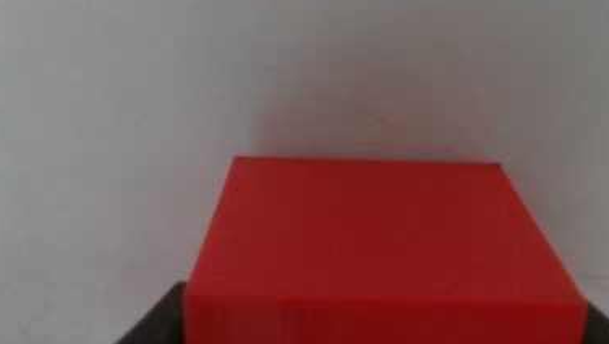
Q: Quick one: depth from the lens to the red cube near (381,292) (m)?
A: 0.089 m
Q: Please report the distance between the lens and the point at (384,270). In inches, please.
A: 3.7 in
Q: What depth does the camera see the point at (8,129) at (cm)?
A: 14.4 cm
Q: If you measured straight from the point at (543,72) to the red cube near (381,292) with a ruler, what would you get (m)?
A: 0.065 m
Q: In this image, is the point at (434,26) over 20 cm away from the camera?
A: nope
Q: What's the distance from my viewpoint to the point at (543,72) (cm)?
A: 13.4 cm
